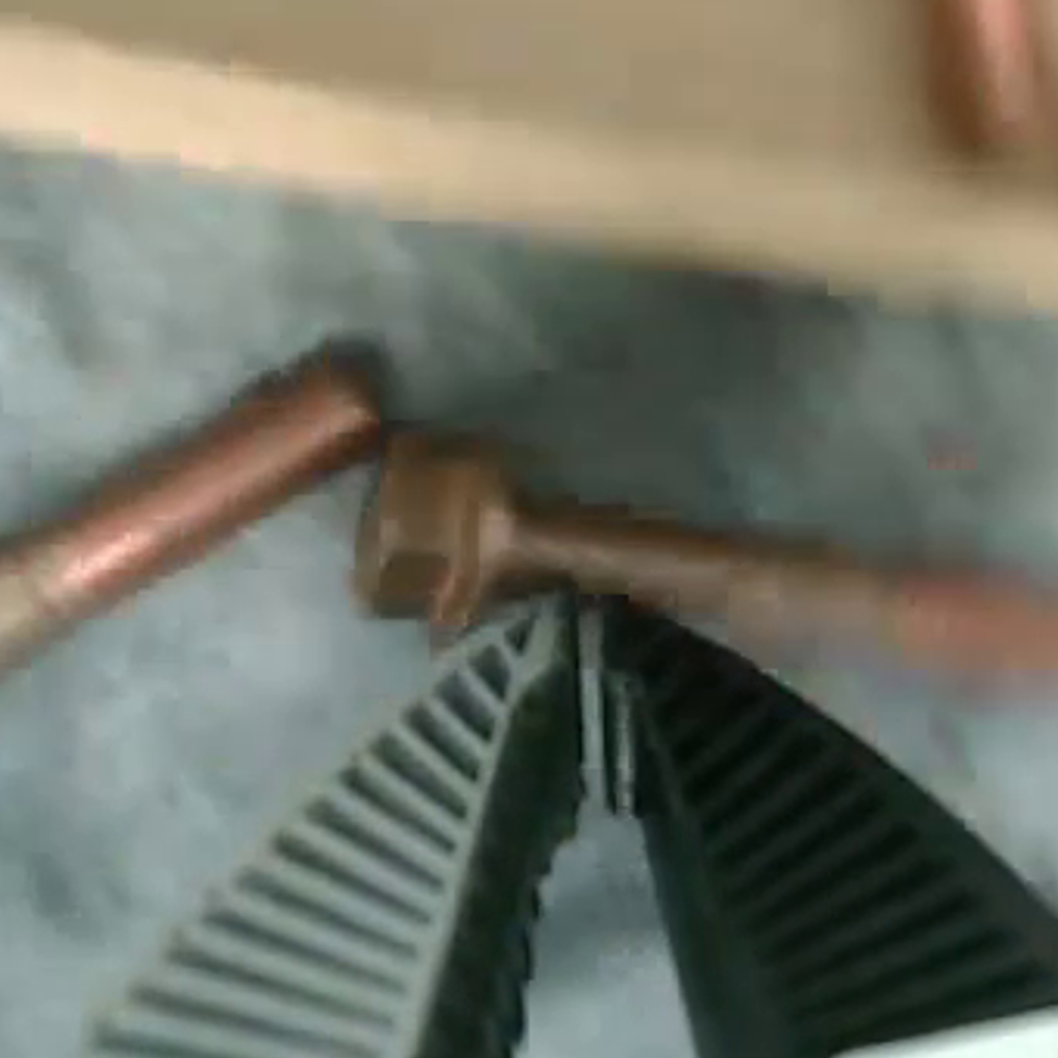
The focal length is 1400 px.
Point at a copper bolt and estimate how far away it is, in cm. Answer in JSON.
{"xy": [449, 546], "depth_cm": 11.9}
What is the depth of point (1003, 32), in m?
0.127
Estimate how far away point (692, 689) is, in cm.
11.6
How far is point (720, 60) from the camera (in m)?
0.129
